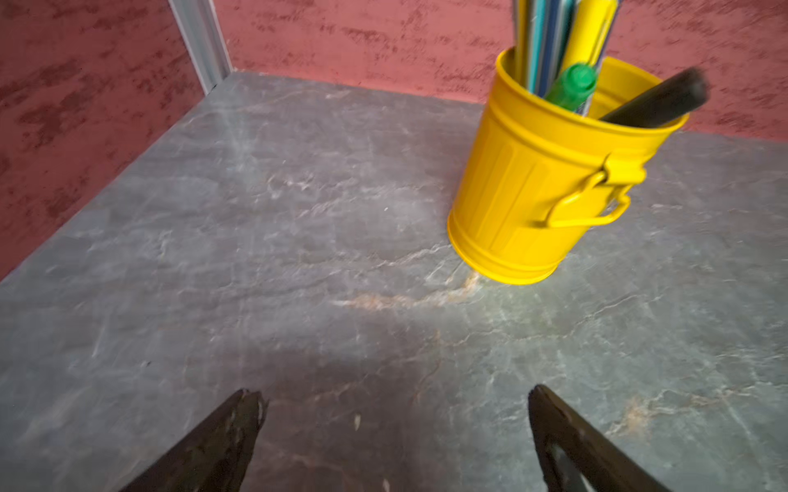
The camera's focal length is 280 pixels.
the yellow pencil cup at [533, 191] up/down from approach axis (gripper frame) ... up 4.5 cm
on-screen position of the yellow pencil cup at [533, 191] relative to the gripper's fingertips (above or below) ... above
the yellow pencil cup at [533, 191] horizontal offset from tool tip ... right 7.5 cm
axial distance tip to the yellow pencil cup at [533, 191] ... 8.1 cm
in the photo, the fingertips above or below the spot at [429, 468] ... above
